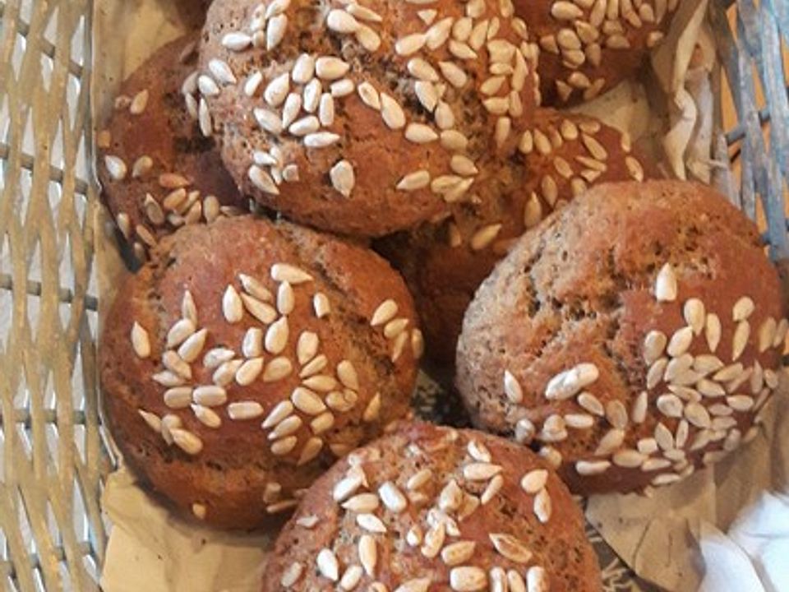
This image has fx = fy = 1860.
[request] How much distance separates the camera from the dark brown bread roll at pixel column 253, row 364?
[reply] The distance from the camera to the dark brown bread roll at pixel column 253, row 364 is 0.481 meters.
[request] At what distance from the camera does the sunflower seed at pixel column 571, row 381 appear?
[reply] In this image, the depth of the sunflower seed at pixel column 571, row 381 is roughly 0.474 meters.
[request] Does the surface at column 207, row 422 lie beyond 0.7 meters of the camera? True or false?
[reply] false
[request] Distance from the dark brown bread roll at pixel column 253, row 364 to the sunflower seed at pixel column 571, row 381?
[reply] Between the sunflower seed at pixel column 571, row 381 and the dark brown bread roll at pixel column 253, row 364, the distance is 0.082 meters.
[request] Find the distance between the surface at column 786, row 490 and the camera.
[reply] The depth of the surface at column 786, row 490 is 0.502 meters.
[request] What depth does the camera see the surface at column 228, row 469 at?
[reply] The surface at column 228, row 469 is at a depth of 0.497 meters.
[request] What's the camera's distance to the surface at column 469, row 108?
[reply] Looking through the camera, the surface at column 469, row 108 is about 0.487 meters away.
